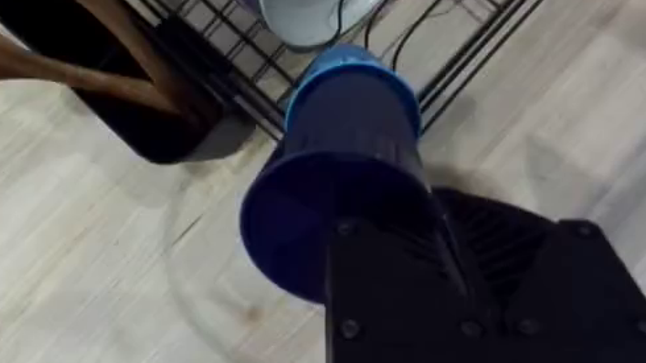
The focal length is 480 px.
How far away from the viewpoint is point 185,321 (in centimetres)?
37.7

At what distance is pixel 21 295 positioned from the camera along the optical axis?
14.92 inches

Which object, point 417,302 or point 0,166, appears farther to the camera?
point 0,166

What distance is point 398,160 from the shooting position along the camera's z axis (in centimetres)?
17.6

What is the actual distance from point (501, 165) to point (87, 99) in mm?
297

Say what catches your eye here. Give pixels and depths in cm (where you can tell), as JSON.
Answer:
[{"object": "pale wood counter", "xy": [29, 273], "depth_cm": 37.9}, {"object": "rack", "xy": [492, 48], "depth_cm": 38.1}, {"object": "blue cup", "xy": [339, 166]}, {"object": "black holder", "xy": [150, 130], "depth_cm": 29.3}]

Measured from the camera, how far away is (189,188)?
381mm

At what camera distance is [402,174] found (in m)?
0.185

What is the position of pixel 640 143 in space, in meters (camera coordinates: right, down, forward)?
(0.249, -0.030, 0.380)

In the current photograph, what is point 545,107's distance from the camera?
381mm

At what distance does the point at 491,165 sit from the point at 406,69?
0.101 meters

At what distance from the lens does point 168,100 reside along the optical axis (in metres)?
0.294

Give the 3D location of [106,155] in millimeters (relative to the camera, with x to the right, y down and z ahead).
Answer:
(-174, -21, 383)

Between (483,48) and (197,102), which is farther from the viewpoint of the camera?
(483,48)

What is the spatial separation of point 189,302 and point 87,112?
6.81 inches

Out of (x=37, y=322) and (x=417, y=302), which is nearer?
(x=417, y=302)

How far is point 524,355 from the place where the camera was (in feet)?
0.357

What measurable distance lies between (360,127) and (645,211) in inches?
12.16
